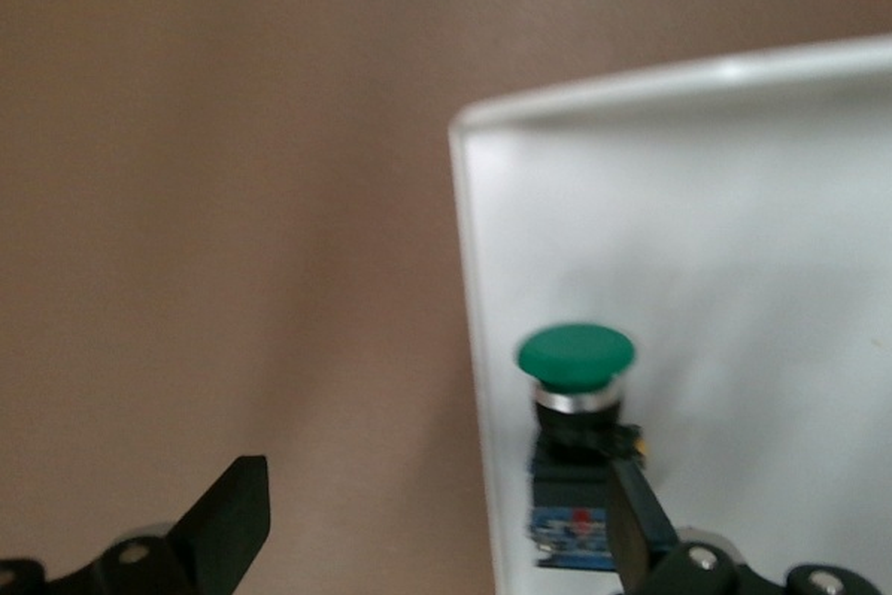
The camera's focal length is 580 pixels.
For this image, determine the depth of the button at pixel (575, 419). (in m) It's roughly 0.179 metres from the lens.
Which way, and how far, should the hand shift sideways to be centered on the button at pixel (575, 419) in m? That's 0.040 metres to the right.
